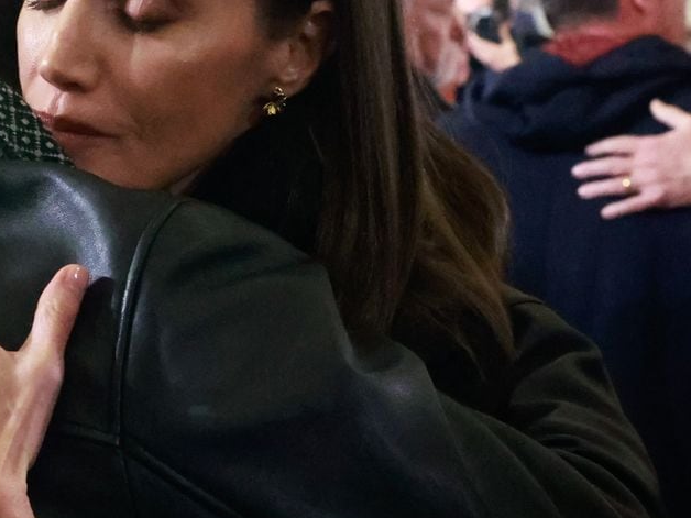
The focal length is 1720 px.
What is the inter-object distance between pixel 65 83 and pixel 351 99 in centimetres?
25

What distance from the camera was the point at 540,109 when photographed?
324 cm

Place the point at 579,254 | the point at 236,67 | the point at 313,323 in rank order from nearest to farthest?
the point at 313,323
the point at 236,67
the point at 579,254

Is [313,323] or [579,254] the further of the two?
[579,254]

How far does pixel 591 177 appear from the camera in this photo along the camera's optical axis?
10.5ft

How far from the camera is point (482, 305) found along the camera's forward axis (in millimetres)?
1365

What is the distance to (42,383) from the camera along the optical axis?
101cm

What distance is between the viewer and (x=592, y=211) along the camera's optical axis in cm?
320

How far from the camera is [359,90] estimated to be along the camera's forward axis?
1409 mm

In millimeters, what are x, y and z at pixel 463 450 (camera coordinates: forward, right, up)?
(1073, 70, -116)

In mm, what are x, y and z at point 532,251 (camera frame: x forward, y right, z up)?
(3267, 341, 16)

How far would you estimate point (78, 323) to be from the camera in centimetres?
104

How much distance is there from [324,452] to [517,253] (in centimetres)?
224

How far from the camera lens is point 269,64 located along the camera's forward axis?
54.8 inches

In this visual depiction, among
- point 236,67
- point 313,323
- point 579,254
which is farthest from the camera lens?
point 579,254

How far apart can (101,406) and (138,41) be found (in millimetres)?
389

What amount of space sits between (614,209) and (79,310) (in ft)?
7.20

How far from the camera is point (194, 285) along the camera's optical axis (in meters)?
1.04

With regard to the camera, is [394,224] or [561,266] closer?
[394,224]

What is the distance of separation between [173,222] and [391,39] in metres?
0.44

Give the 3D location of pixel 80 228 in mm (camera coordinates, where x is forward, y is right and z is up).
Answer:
(1058, -163, 19)

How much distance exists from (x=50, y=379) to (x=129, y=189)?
140 mm

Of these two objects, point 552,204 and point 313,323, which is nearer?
point 313,323
